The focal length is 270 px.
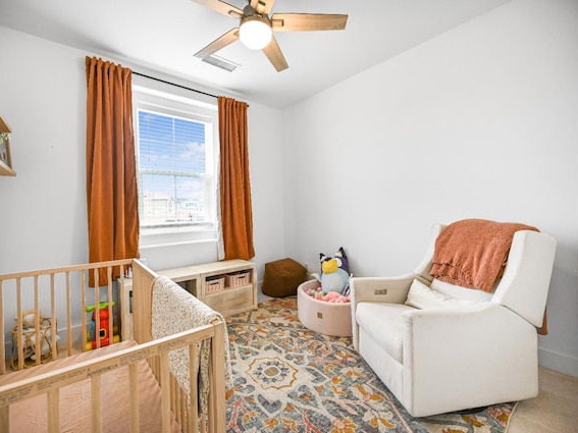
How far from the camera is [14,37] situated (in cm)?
203

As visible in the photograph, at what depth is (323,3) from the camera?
1873 mm

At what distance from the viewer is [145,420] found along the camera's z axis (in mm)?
1034

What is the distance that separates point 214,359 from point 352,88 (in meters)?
2.95

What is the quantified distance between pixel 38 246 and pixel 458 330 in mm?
2977

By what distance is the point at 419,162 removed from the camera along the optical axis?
97.1 inches

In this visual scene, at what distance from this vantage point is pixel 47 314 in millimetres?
2122

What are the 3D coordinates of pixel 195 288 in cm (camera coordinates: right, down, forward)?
(-93, 71, 266)

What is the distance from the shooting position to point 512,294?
1.49 metres

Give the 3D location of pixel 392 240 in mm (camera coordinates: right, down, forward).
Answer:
(1008, 239, 2679)

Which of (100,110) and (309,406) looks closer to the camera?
(309,406)

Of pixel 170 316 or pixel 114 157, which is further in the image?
pixel 114 157

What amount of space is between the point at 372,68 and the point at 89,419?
3298 mm

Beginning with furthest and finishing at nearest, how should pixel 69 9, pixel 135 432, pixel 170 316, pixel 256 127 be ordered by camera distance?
pixel 256 127, pixel 69 9, pixel 170 316, pixel 135 432

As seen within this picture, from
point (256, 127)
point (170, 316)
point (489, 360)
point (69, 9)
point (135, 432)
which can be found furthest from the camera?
point (256, 127)

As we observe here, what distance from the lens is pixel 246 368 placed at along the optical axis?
1.88 meters

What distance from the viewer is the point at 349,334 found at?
2318mm

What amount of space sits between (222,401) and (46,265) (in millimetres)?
2141

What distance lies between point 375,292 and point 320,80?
2.33 metres

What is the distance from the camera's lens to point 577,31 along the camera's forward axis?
171 centimetres

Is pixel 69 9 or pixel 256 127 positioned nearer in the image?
pixel 69 9

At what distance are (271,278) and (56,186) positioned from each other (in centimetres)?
229

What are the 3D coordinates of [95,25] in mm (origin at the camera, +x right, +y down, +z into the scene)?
(-1467, -1442, 2019)
